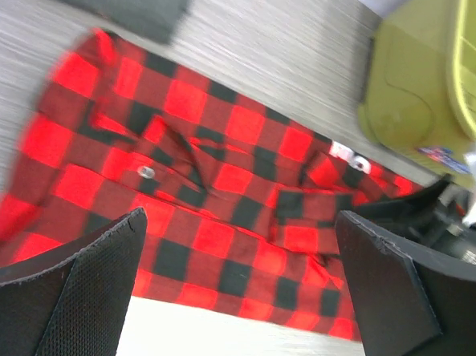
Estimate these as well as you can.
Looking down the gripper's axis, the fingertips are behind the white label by 24.6 cm.
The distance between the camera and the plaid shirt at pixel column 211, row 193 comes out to 36.8 cm.
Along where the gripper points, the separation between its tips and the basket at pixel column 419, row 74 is 27.2 cm.
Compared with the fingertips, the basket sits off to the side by 21.9 cm right.
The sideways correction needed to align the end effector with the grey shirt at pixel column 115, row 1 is 13.3 cm left.
